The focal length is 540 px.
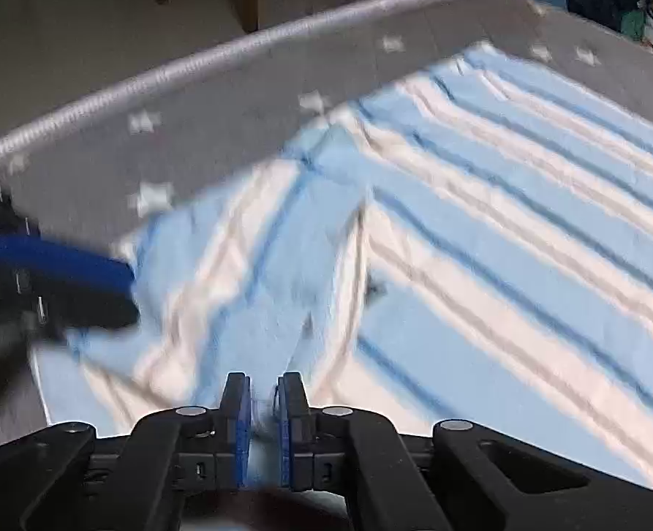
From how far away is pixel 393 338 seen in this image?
0.738ft

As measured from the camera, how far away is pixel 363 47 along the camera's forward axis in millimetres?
447

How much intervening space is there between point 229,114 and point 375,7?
255 mm

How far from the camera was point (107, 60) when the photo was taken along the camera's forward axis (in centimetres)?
197.4

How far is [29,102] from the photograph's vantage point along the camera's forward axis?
1.764 m

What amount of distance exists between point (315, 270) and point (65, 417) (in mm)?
122

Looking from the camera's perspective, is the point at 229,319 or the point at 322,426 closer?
the point at 322,426

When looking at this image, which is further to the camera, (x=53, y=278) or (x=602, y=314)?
(x=602, y=314)

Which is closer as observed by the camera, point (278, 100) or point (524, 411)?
point (524, 411)

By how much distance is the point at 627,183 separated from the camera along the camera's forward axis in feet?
1.000

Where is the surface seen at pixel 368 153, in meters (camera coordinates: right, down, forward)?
(0.025, -0.065, 0.315)

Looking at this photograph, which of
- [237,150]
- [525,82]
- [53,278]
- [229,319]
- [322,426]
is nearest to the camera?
[322,426]

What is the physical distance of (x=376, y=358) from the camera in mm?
218

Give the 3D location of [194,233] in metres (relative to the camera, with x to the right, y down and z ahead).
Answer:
(-0.063, -0.015, 0.256)

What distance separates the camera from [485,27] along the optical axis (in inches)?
19.58

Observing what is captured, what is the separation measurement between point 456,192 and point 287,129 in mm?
122

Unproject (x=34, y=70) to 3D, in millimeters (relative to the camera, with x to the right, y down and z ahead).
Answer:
(-1210, -826, 1956)

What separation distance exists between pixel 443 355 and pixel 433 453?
13.2 centimetres

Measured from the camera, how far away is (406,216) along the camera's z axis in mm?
277

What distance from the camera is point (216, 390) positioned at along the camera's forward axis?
0.662 ft

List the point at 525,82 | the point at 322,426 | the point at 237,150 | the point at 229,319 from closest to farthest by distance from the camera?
the point at 322,426 < the point at 229,319 < the point at 237,150 < the point at 525,82

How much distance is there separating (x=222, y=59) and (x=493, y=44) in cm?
24.9

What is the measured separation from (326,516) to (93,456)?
105mm
